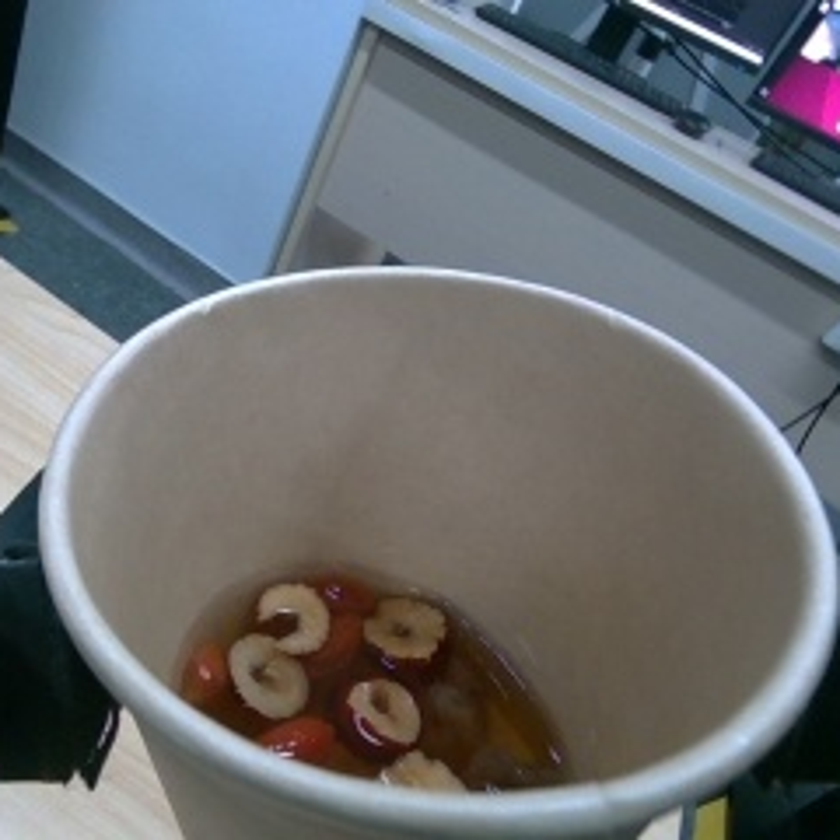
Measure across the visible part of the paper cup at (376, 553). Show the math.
Physical size ≈ 6.8 cm
Endpoints: (43, 553), (834, 553)
Size in the image = 834 − 43 = 791 px
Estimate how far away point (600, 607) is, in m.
0.100
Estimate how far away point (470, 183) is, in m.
1.344
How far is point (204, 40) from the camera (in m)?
1.447
